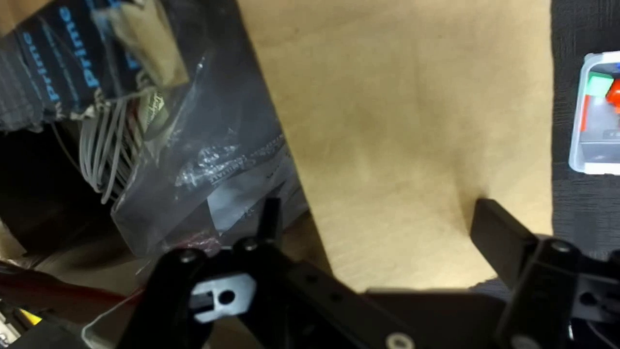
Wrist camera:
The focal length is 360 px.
Input: Is the separation between the spot at pixel (301, 277) and the camera under 200 millimeters? (yes/no)
Output: Yes
Input: Tell me the depth offset from the spot at pixel (501, 144) to the spot at pixel (556, 199). Use mm.
Output: The front-to-back separation from the spot at pixel (501, 144) back to the spot at pixel (556, 199) is 1116 millimeters.
Input: Is the spot at pixel (557, 17) nearer the camera than the spot at pixel (545, 137), or is it the reverse?
Output: From the camera's viewpoint, the closer of the spot at pixel (557, 17) and the spot at pixel (545, 137) is the spot at pixel (545, 137).
